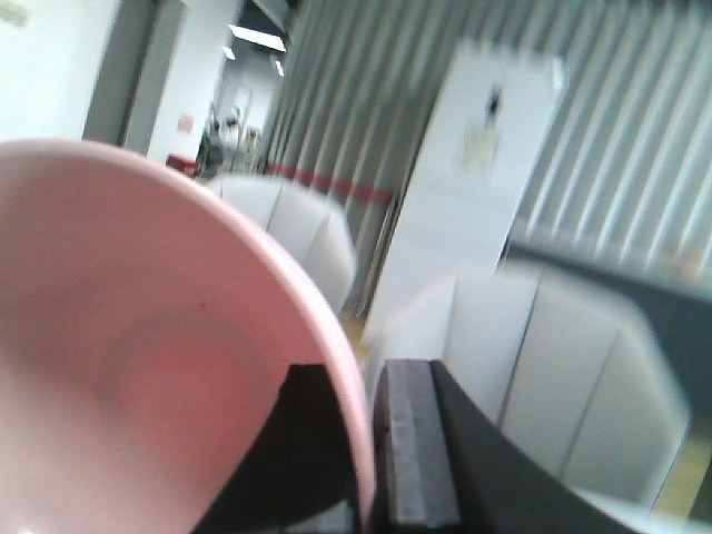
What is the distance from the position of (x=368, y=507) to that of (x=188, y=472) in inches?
3.34

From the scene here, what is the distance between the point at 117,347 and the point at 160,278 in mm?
27

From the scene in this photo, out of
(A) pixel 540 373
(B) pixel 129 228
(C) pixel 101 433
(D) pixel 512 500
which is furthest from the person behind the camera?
(A) pixel 540 373

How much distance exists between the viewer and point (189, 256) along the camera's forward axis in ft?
0.453

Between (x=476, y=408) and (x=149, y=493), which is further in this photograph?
(x=149, y=493)

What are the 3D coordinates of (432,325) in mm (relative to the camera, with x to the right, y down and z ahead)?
(138, 124, 953)

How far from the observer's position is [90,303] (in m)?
0.151

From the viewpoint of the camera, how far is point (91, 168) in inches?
4.57

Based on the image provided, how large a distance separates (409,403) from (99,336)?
0.100 metres

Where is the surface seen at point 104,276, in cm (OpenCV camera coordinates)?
(-6.6, 0.6, 14.7)

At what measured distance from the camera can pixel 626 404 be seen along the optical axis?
85.3 cm

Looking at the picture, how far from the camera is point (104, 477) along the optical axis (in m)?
0.151

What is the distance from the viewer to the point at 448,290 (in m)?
0.980

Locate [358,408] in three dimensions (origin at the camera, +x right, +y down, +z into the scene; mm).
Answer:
(1, 26, 92)

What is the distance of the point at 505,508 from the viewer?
0.225 ft

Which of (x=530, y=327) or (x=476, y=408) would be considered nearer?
(x=476, y=408)

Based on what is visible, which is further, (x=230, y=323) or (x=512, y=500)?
(x=230, y=323)

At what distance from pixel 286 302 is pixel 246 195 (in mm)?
1371

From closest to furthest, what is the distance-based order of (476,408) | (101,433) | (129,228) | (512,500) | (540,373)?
1. (512,500)
2. (476,408)
3. (129,228)
4. (101,433)
5. (540,373)

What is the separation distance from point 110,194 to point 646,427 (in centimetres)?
89.2

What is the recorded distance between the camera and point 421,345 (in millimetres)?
937

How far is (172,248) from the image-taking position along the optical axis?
0.452 ft

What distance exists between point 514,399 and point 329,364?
37.23 inches
